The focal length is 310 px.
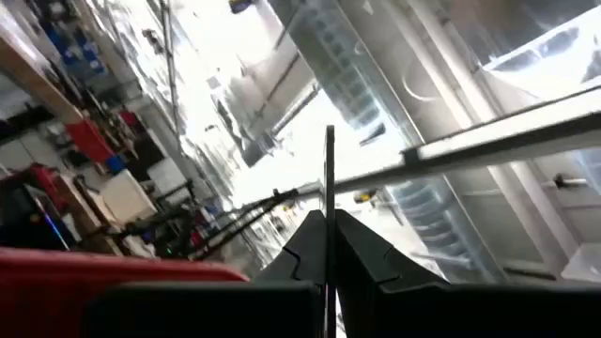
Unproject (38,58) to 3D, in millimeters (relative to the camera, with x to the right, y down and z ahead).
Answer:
(-883, -377, 1005)

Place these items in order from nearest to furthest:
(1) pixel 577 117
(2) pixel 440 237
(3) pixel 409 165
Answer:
(1) pixel 577 117
(3) pixel 409 165
(2) pixel 440 237

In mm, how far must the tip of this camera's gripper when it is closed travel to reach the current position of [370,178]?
2254

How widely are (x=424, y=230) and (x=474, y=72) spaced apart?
55.23 inches

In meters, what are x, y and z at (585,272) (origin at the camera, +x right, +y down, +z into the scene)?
(1.618, 0.578, 1.724)

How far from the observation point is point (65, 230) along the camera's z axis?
1609mm

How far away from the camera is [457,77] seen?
2.041m

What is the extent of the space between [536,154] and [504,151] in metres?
0.120

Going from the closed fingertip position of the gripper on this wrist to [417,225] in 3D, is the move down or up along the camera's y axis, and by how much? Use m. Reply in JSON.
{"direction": "down", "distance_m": 0.480}

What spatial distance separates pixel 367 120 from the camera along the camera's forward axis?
269.2cm

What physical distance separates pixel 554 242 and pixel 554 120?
1475 mm

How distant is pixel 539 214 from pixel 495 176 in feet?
1.261

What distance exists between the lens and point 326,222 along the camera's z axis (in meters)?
0.091

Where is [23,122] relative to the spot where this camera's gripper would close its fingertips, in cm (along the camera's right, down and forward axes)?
(-105.5, -20.3, 101.4)

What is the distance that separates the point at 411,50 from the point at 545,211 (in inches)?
59.26

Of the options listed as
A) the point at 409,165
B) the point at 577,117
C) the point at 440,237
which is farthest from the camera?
the point at 440,237

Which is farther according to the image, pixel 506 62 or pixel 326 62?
pixel 326 62

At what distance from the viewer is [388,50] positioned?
256.9 cm

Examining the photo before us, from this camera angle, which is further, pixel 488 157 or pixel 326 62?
pixel 326 62

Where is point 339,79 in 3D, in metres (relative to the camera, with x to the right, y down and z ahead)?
(0.327, -0.824, 2.712)

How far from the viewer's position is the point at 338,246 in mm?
87

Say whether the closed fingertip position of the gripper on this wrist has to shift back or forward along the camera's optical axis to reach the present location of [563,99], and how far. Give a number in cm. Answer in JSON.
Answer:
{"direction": "forward", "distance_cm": 104.8}

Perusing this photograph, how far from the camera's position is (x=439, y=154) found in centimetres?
167.7

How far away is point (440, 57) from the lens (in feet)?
7.274

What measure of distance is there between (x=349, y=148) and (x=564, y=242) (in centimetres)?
187.4

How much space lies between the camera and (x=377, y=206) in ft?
12.598

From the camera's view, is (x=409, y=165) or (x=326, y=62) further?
(x=326, y=62)
